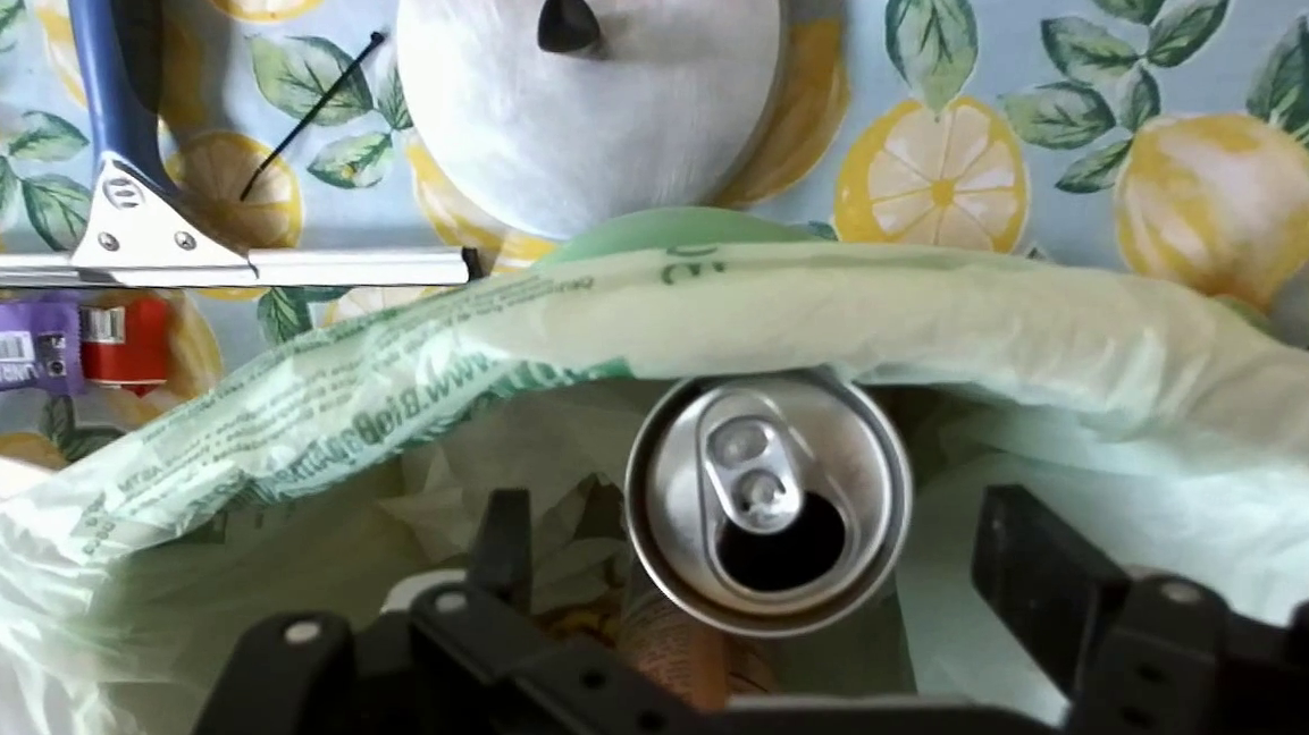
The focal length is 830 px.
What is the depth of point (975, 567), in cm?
16.2
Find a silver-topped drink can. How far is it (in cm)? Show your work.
Location: (835, 453)
Opposite edges: (625, 517), (910, 495)
Apparent span = √((910 - 625)² + (517 - 495)²) = 286 px
Physical span ≈ 5.3 cm
Distance = focal length · physical span / apparent span = 830 · 5.3 / 286 = 15.4 cm
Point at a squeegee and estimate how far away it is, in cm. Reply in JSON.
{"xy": [166, 268], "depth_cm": 37.4}
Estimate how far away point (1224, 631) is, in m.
0.109
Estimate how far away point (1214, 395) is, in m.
0.143
